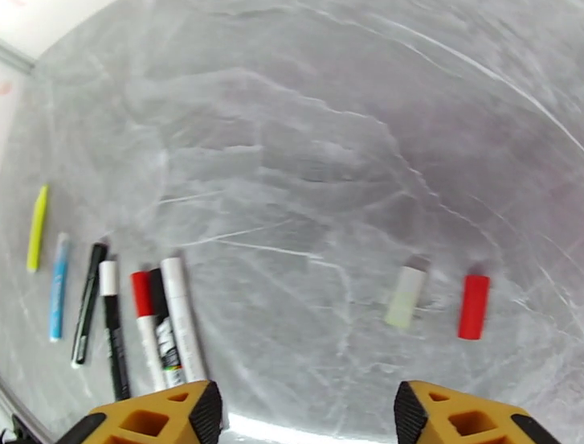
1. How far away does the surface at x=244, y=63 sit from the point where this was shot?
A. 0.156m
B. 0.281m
B
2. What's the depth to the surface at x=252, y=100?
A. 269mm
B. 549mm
A
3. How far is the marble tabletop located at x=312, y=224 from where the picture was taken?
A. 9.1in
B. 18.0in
A
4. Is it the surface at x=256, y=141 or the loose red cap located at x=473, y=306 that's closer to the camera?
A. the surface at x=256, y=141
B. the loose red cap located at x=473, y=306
B
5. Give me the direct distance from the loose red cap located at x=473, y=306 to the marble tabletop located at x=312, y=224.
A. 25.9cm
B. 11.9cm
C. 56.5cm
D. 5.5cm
B
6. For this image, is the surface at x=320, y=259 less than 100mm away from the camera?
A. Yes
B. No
B
